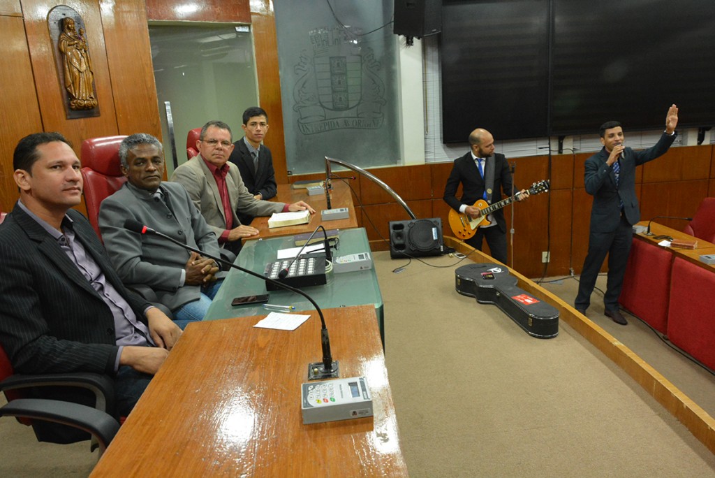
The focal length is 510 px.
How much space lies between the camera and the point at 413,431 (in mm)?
1818

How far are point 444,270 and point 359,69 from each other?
2513 millimetres

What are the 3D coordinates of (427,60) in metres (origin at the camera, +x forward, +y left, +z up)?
(4.89, -0.67, 1.71)

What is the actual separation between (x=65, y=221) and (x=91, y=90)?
2.32 meters

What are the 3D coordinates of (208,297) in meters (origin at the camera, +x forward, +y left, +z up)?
(2.35, 0.69, -0.27)

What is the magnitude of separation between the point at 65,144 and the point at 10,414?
0.90 m

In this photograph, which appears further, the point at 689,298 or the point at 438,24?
the point at 438,24

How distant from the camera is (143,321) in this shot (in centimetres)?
189

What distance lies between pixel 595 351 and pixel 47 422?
2.09 metres

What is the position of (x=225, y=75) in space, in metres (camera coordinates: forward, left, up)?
(4.77, 1.24, 1.53)

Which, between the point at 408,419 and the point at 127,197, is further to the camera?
the point at 127,197

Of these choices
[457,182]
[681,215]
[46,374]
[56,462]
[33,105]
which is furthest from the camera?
[681,215]

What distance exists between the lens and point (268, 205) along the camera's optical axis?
10.6 ft

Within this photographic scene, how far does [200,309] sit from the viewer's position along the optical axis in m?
2.17

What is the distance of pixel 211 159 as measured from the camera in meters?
3.03

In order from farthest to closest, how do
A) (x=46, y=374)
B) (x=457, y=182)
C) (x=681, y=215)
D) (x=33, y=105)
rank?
(x=681, y=215) → (x=457, y=182) → (x=33, y=105) → (x=46, y=374)

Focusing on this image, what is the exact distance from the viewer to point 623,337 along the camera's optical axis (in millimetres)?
3486

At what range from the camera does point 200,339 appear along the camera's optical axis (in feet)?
4.76

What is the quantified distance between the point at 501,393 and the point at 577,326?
663mm

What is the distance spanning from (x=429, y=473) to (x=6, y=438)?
209 cm

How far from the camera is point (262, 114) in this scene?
3867 millimetres

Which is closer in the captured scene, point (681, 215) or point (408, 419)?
point (408, 419)

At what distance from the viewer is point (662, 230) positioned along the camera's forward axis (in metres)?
3.71
